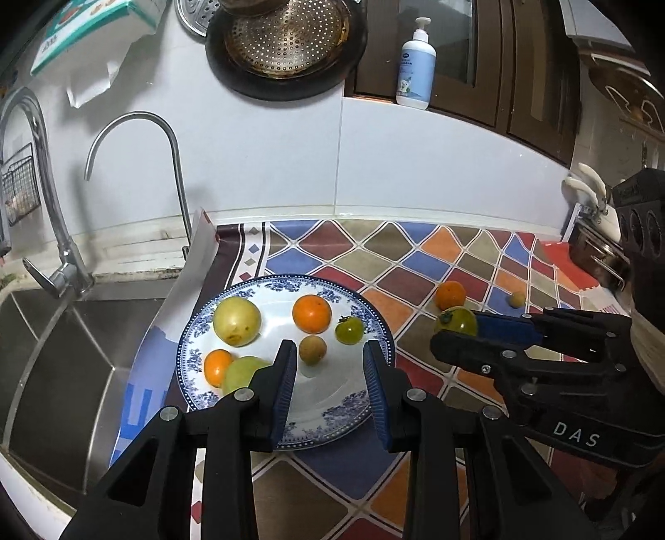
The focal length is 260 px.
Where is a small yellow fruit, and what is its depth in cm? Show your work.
Location: (312, 347)
Endpoints: (302, 359), (322, 339)
Size in pixels = √((322 - 302)² + (359 - 339)²) = 28 px
Physical size ≈ 2.7 cm
Distance = focal length · physical size / size in pixels = 260 · 2.7 / 28 = 25.1 cm
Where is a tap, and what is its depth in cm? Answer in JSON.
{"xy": [144, 115], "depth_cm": 17.6}
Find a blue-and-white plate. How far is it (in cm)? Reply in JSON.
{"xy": [331, 400], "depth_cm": 20.2}
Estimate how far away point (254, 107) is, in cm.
29.9
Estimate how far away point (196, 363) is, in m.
0.214
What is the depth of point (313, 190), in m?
0.398
